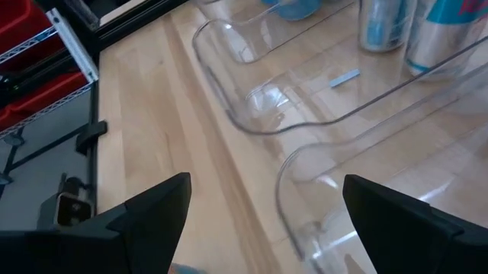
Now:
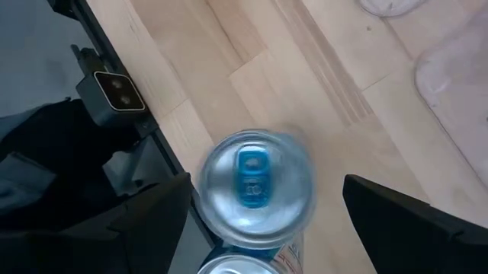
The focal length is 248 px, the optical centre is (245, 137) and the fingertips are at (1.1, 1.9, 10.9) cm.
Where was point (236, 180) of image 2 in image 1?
out of view
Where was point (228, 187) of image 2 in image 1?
out of view
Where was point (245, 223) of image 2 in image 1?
out of view
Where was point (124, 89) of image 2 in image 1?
[79, 211]
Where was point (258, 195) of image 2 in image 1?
out of view
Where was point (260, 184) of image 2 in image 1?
out of view
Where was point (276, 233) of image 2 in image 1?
out of view
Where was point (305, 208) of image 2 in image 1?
out of view
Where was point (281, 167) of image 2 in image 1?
out of view
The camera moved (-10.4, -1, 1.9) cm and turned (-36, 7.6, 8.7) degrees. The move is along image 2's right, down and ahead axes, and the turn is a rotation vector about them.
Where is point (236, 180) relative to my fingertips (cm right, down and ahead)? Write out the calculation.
Match in image 1: out of view, so can't triangulate
Estimated depth ≈ 12.4 cm
Right of the camera = (x - centre x) × depth / focal length = (236 - 245) × 12.4 / 248 = -0.5 cm
Down from the camera = (y - centre y) × depth / focal length = (180 - 137) × 12.4 / 248 = 2.2 cm
Offset = (right, down, depth) - fingertips = (-0.5, 2.2, 12.4) - (1.1, 1.9, 10.9) = (-1.6, 0.3, 1.5) cm
Would the fingertips close on that exact spot? maybe
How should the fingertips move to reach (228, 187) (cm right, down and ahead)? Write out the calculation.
Match in image 1: out of view, so can't triangulate
Estimated depth ≈ 12.6 cm
Right of the camera = (x - centre x) × depth / focal length = (228 - 245) × 12.6 / 248 = -0.9 cm
Down from the camera = (y - centre y) × depth / focal length = (187 - 137) × 12.6 / 248 = 2.5 cm
Offset = (right, down, depth) - fingertips = (-0.9, 2.5, 12.6) - (1.1, 1.9, 10.9) = (-2.0, 0.6, 1.7) cm
Would the fingertips close on that exact spot? maybe
